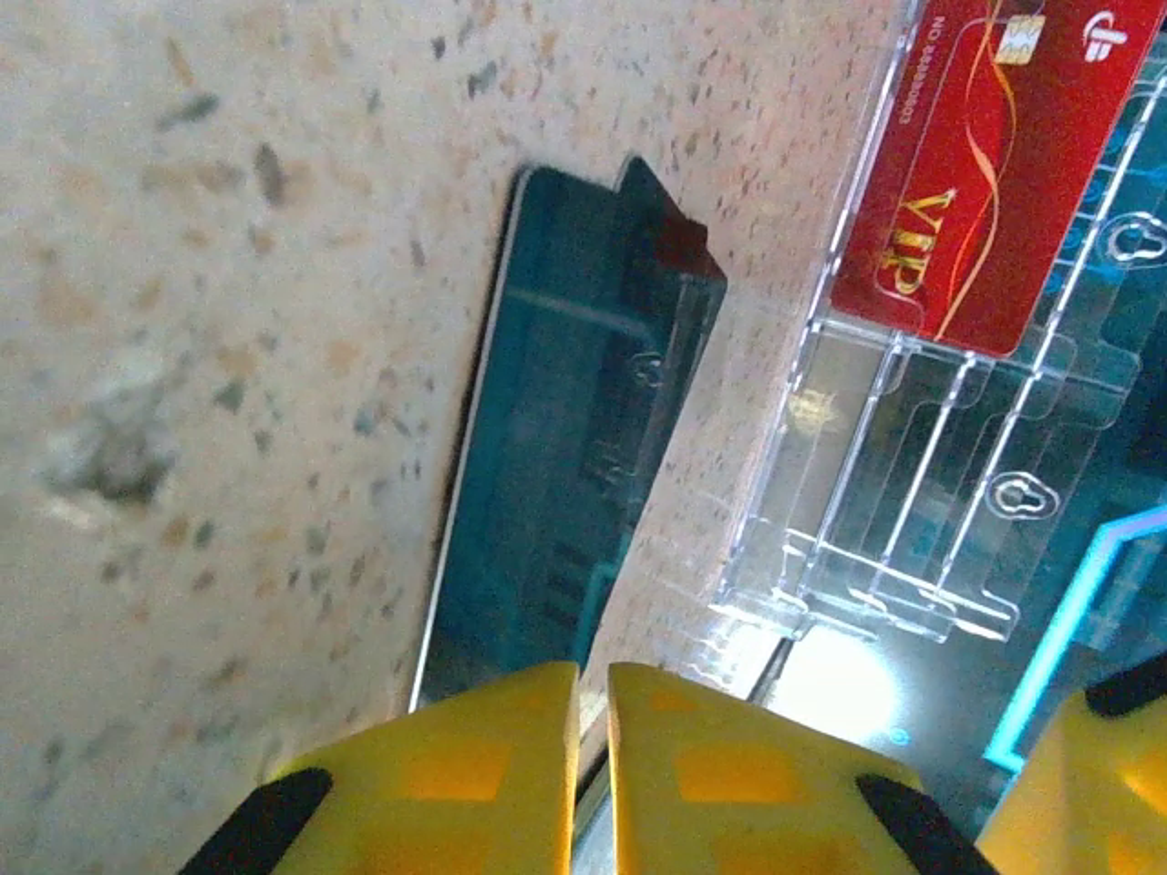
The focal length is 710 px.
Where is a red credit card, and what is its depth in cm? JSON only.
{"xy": [1014, 86], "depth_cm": 17.7}
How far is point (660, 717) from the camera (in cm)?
7.3
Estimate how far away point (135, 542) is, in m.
0.046
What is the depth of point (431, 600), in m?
0.081
